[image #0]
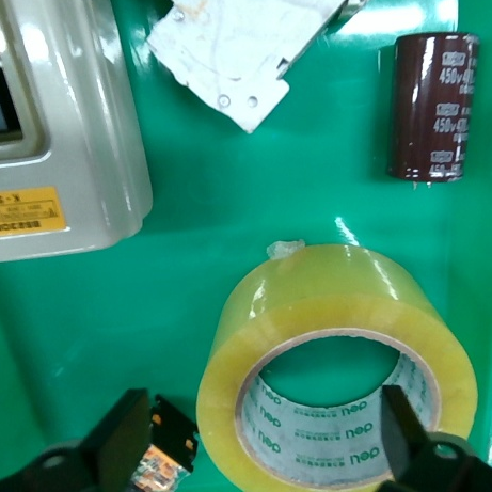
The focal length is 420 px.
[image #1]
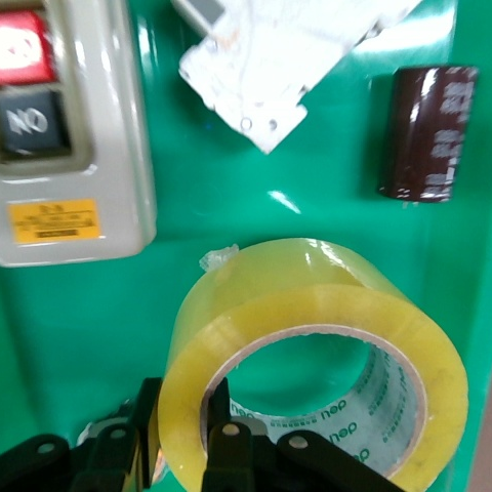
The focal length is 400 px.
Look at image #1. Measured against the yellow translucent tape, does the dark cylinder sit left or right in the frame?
Right.
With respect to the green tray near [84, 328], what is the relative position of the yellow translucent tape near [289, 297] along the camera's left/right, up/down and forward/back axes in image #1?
3.6 in to the right, 1.0 in up and 3.2 in back.
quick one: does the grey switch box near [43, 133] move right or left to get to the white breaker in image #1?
Right.
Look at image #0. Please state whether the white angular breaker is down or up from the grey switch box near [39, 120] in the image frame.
Up.
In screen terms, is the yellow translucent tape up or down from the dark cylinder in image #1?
Down.
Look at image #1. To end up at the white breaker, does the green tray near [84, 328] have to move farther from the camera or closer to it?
Closer.
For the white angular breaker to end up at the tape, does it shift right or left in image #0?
Right.
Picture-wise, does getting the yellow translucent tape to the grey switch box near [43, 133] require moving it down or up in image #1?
Up.
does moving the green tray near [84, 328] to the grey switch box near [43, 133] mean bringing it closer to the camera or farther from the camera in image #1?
Closer.
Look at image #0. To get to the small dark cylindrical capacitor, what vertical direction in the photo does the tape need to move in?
Up.
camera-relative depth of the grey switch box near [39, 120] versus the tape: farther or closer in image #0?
Closer.
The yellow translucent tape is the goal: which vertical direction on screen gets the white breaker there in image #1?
Down.
